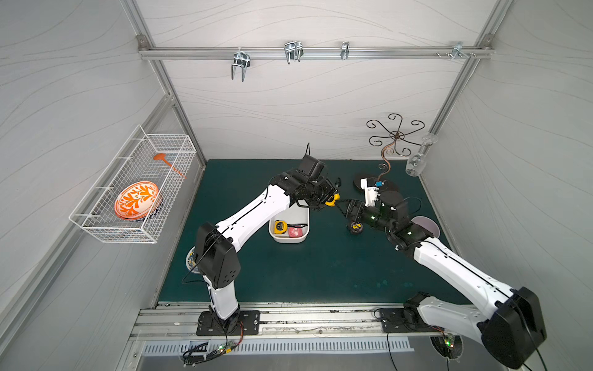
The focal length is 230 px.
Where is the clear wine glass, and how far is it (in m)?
(414, 164), 0.902 m
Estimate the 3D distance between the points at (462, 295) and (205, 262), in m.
0.555
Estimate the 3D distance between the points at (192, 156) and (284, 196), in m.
0.436
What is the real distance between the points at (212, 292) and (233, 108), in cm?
76.5
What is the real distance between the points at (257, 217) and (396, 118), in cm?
74.0
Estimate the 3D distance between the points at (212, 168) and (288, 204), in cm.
77.8
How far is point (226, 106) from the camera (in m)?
1.009
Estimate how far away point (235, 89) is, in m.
0.945
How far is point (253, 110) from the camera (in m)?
1.040
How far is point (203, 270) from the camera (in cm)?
48.8
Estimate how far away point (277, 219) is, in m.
0.993
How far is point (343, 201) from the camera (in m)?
0.721
